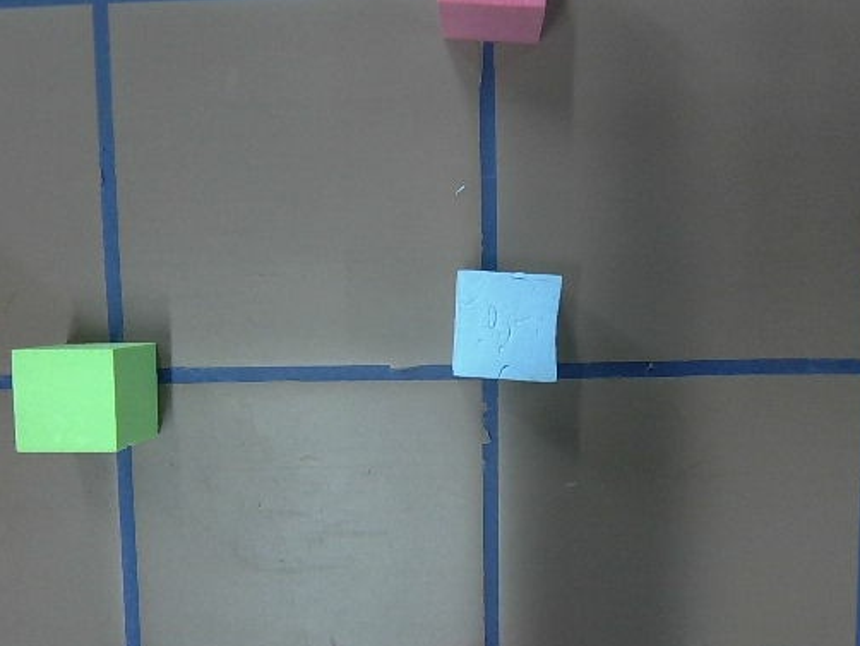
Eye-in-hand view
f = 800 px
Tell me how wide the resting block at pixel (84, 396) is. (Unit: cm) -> approx. 7.9 cm
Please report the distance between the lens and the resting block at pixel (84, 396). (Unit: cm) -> approx. 45.2 cm
